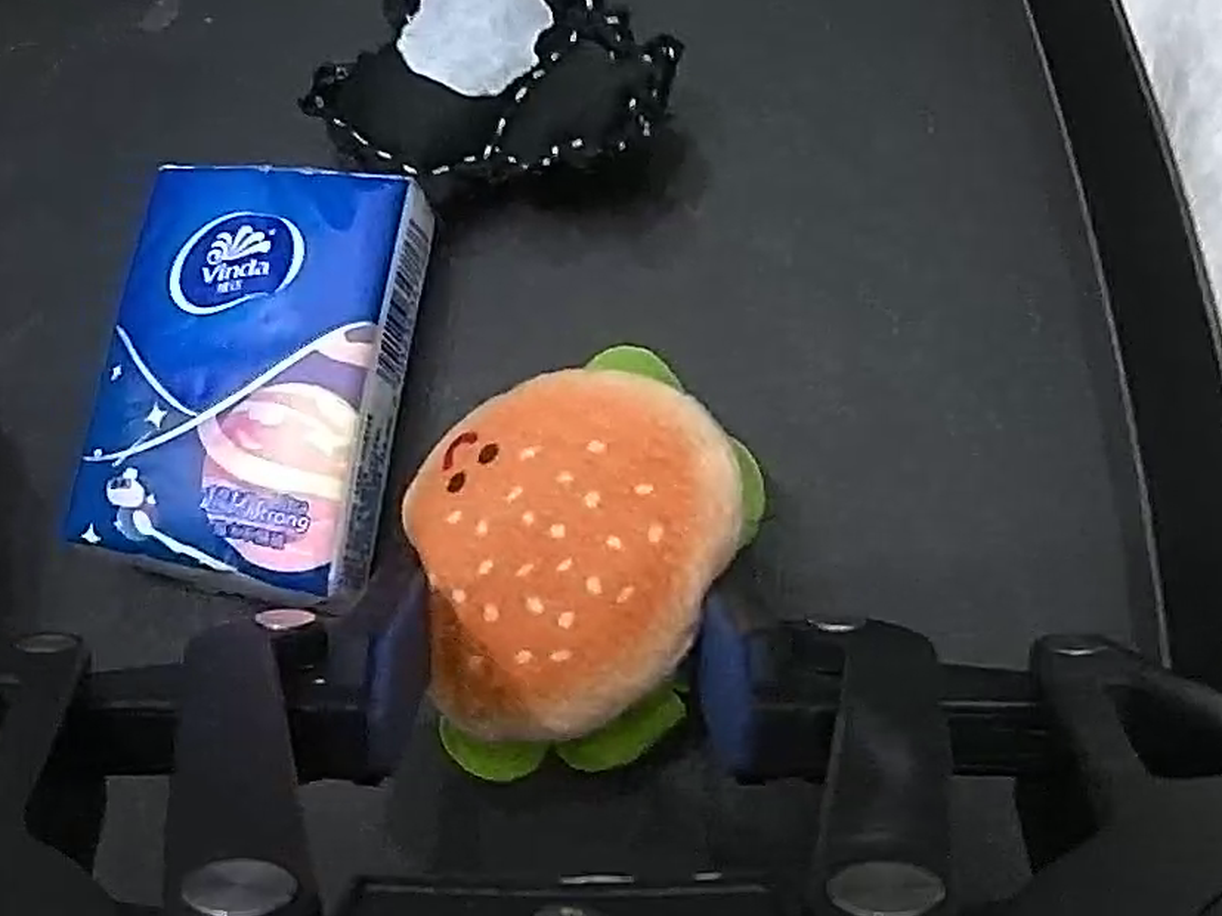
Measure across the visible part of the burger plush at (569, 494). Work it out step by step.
Actual size ≈ 4.4 cm
Opposite edges: (547, 374), (611, 717)
Size in the image = sqrt((611 - 547)^2 + (717 - 374)^2) = 349 px
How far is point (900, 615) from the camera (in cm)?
16.4
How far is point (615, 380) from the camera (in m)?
0.139
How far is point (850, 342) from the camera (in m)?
0.183
